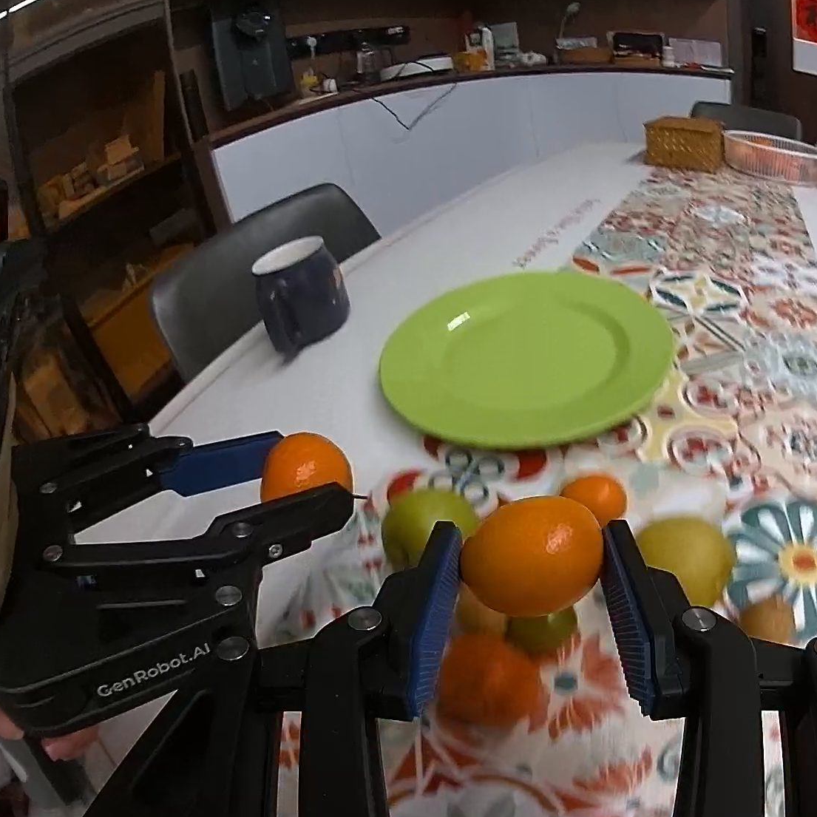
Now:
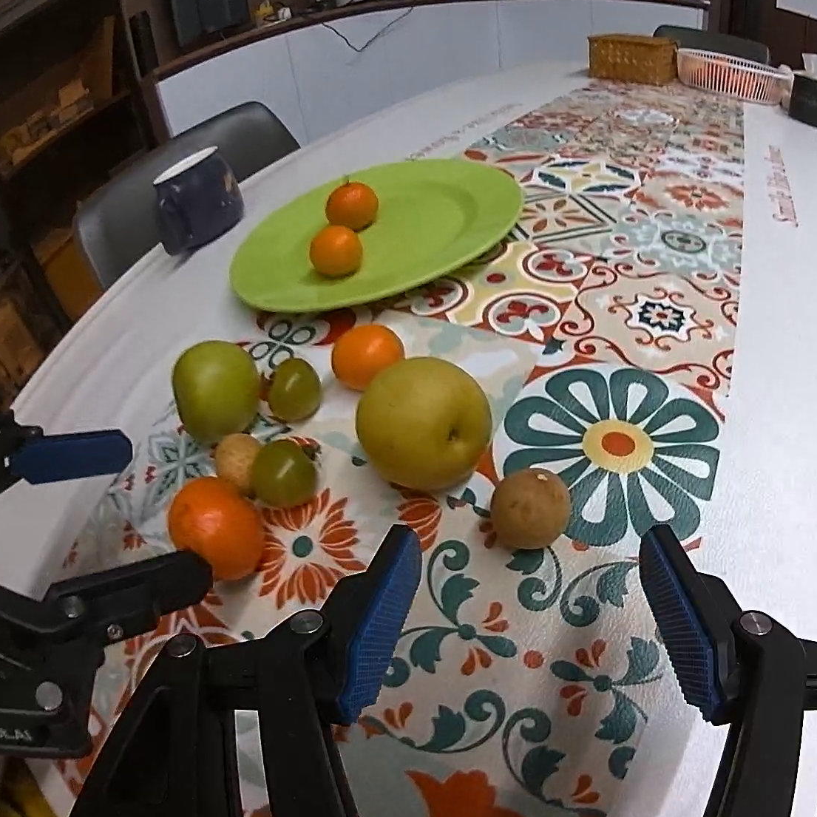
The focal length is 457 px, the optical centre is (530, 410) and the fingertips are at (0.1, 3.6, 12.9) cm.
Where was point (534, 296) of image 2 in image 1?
[705, 431]
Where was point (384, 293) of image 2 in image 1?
[577, 432]
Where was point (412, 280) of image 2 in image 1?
[603, 419]
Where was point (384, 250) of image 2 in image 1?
[548, 378]
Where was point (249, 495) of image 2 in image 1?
[510, 641]
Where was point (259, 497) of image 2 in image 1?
[518, 642]
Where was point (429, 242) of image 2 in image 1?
[590, 372]
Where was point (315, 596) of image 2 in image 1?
[591, 722]
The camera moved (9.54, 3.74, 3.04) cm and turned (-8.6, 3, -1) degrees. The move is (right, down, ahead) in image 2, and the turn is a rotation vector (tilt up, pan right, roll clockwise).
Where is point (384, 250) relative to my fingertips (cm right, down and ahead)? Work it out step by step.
In image 1: (548, 378)
Lens distortion: too large to triangulate
Depth by eye ≈ 28.6 cm
Right of the camera ≈ -9.9 cm
Down from the camera ≈ -10.9 cm
Offset = (right, down, depth) − fingertips = (-9.9, -10.9, 28.6) − (0.1, 3.6, 12.9) = (-10.0, -14.5, 15.7) cm
Between the fingers? no
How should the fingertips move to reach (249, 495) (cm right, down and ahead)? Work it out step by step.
In image 1: (510, 641)
Lens distortion: too large to triangulate
Depth by eye ≈ 16.6 cm
Right of the camera ≈ -12.0 cm
Down from the camera ≈ 3.6 cm
Offset = (right, down, depth) − fingertips = (-12.0, 3.6, 16.6) − (0.1, 3.6, 12.9) = (-12.1, 0.0, 3.7) cm
Between the fingers? no
